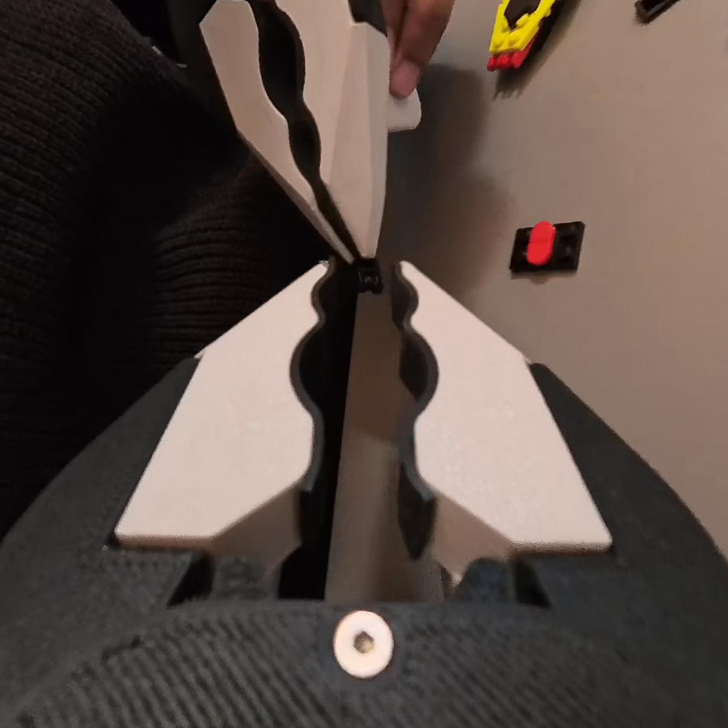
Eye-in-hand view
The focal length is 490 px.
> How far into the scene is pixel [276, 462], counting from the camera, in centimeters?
7.6 centimeters
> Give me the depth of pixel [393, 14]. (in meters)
0.155 meters
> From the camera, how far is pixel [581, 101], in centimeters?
17.2 centimeters
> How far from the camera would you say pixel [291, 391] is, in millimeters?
88 millimeters
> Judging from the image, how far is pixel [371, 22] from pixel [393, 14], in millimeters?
41 millimeters
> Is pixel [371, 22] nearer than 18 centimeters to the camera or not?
yep
